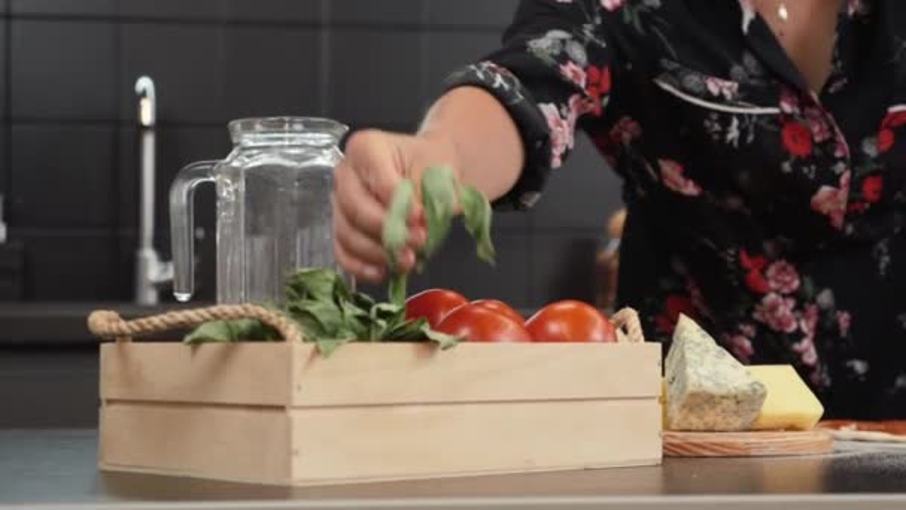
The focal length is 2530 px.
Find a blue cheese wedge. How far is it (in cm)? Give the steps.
Pixel: (708, 385)
Edge pixels: (674, 331), (741, 430)
Size in pixels = √((741 − 674)² + (430 − 331)²) = 120 px
Real size ≈ 10.0 cm
Distance from the camera = focal length × real size ÷ size in pixels = 2530 × 10.0 ÷ 120 = 210.8 cm
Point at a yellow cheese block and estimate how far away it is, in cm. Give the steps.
Pixel: (778, 400)
Edge pixels: (660, 395), (823, 406)
Size in pixels = √((823 − 660)² + (406 − 395)²) = 163 px
Real size ≈ 14.0 cm
Distance from the camera = focal length × real size ÷ size in pixels = 2530 × 14.0 ÷ 163 = 217.3 cm
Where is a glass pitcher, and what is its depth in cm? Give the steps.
Pixel: (261, 208)
Edge pixels: (187, 300), (319, 120)
Size in pixels = √((319 − 187)² + (300 − 120)²) = 223 px
Real size ≈ 18.8 cm
Distance from the camera = focal length × real size ÷ size in pixels = 2530 × 18.8 ÷ 223 = 213.3 cm
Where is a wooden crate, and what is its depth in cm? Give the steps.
Pixel: (376, 410)
Edge pixels: (103, 410), (657, 406)
Size in pixels = √((657 − 103)² + (410 − 406)²) = 554 px
Real size ≈ 40.9 cm
Distance from the camera = focal length × real size ÷ size in pixels = 2530 × 40.9 ÷ 554 = 186.8 cm
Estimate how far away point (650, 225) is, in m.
2.76
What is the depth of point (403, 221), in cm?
182.2
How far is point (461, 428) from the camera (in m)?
1.86
